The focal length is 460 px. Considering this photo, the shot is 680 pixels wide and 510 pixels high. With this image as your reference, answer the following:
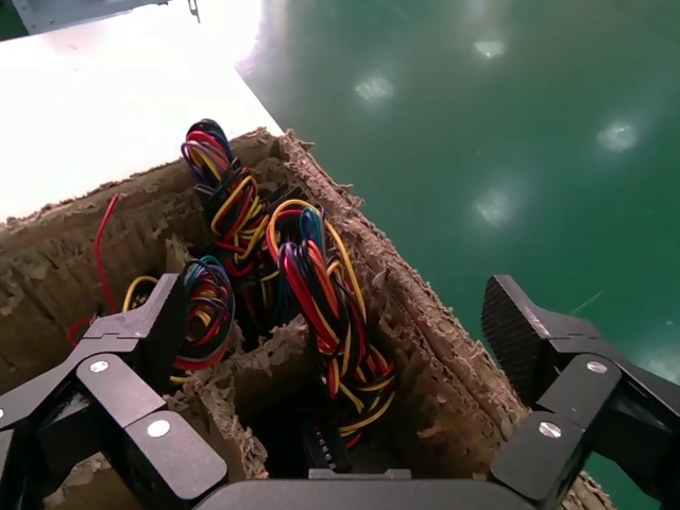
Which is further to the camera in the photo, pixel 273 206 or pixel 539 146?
pixel 539 146

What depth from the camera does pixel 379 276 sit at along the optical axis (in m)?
0.204

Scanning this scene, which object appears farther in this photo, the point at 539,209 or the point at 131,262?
the point at 539,209

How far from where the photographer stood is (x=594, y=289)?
1.215 metres

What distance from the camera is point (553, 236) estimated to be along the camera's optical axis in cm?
130.3

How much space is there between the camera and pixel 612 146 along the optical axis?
1.518 m

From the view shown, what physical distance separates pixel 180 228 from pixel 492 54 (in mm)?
1813

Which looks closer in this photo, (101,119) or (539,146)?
(101,119)

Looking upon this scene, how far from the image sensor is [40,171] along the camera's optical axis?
0.564 meters

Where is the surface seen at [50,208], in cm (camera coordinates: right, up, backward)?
(-13.3, 2.1, -20.2)

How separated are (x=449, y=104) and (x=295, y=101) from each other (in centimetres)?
52.1

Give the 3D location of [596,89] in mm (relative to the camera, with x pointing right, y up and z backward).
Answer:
(886, 573, -1677)

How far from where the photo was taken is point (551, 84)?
5.514 ft

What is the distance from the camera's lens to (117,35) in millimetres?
742

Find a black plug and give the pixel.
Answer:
(329,451)

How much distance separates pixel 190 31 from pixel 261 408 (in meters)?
0.726

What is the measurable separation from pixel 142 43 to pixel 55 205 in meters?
0.650

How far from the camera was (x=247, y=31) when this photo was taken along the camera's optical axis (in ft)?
5.993
